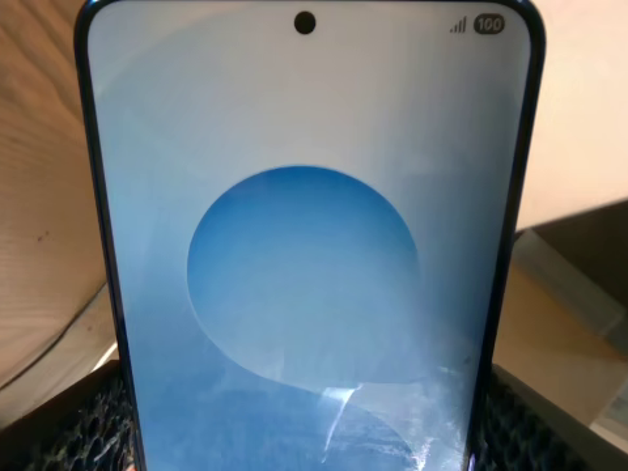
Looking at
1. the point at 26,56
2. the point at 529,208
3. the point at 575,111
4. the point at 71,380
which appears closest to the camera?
the point at 26,56

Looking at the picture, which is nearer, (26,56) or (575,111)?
(26,56)

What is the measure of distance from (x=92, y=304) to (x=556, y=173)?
1.998 ft

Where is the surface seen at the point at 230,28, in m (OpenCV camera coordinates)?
(-0.013, -0.032, 0.066)

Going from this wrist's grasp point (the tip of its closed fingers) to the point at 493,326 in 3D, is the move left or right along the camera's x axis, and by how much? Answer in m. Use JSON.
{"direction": "right", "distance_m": 0.037}

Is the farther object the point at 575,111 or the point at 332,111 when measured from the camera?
the point at 575,111

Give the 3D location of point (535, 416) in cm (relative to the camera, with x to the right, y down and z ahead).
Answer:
(3.7, 3.0, 7.1)

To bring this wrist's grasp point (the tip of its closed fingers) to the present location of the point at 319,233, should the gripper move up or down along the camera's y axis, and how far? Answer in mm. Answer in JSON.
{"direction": "up", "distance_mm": 34}

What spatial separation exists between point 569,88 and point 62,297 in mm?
547

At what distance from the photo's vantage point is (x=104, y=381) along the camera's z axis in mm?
80

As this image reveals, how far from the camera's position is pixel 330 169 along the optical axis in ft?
0.24

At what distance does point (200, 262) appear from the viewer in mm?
78

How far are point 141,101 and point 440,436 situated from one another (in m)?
0.09

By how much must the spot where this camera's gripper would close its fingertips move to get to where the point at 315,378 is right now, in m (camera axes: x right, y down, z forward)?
(0.003, -0.005, -0.010)

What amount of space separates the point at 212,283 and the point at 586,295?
1.06 metres

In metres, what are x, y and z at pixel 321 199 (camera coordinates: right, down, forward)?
(0.001, -0.006, 0.074)

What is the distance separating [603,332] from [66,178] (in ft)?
3.44

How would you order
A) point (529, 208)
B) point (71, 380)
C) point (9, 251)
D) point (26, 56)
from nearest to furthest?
1. point (26, 56)
2. point (9, 251)
3. point (71, 380)
4. point (529, 208)

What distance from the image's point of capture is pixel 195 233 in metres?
0.08

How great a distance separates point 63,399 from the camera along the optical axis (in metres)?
0.07

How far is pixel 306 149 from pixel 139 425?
6.8 centimetres

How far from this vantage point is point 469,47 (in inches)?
2.62

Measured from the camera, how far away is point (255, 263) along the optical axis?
0.08 meters

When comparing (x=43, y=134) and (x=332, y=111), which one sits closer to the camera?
(x=332, y=111)

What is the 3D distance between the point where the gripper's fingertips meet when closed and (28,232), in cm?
26.9

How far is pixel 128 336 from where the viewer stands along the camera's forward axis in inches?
3.28

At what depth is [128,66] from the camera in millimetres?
68
